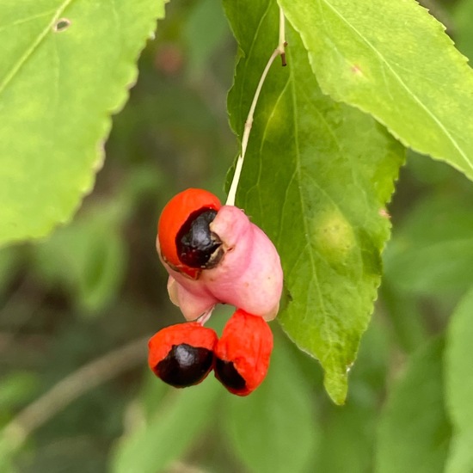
Set the gripper width for the cluster of fruit near (212,279): how wide is it?
Answer: About 1 centimetre.
Give the true size of the thin pale stem near (252,111) along its longest axis.
Answer: About 2 centimetres.
